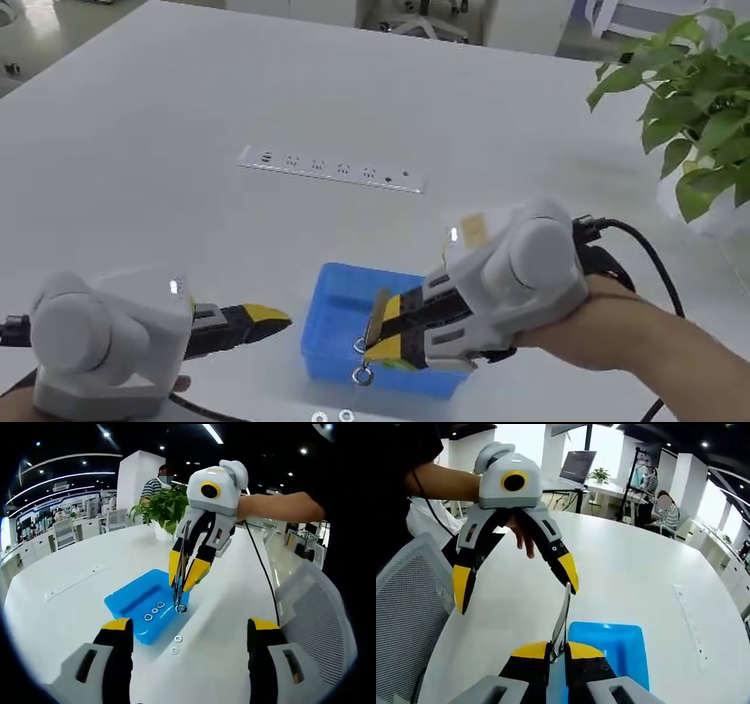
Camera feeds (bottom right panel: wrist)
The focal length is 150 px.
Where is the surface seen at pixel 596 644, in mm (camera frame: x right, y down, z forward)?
(59, 138, 226)

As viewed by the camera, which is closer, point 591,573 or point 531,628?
point 531,628

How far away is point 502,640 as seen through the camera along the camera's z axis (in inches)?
8.37

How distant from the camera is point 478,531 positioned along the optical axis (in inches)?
5.72

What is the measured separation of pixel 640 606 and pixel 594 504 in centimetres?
326.2

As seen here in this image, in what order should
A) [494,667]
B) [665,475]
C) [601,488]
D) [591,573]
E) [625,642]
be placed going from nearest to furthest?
[494,667], [625,642], [591,573], [601,488], [665,475]

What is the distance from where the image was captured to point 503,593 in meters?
0.294

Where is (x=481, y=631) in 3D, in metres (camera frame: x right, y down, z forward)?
(-0.145, 0.118, 0.217)

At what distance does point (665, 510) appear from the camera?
1698 millimetres

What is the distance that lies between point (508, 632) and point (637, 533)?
70.5 centimetres

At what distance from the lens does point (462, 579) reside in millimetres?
126

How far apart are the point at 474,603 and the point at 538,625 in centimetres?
14.3

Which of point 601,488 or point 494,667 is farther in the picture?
point 601,488

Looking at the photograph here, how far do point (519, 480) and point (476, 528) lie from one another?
7.3 centimetres

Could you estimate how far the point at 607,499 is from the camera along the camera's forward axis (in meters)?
2.617

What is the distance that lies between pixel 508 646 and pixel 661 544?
2.483 ft

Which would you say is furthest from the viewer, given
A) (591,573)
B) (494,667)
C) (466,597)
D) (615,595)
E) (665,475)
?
(665,475)

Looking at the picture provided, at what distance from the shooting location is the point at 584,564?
40.6cm

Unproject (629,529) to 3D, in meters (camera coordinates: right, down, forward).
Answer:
(0.339, -0.185, 0.696)

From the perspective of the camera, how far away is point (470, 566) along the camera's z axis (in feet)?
0.442

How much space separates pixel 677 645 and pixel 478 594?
46.5cm

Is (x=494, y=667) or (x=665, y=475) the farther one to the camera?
(x=665, y=475)

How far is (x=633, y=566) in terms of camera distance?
436mm
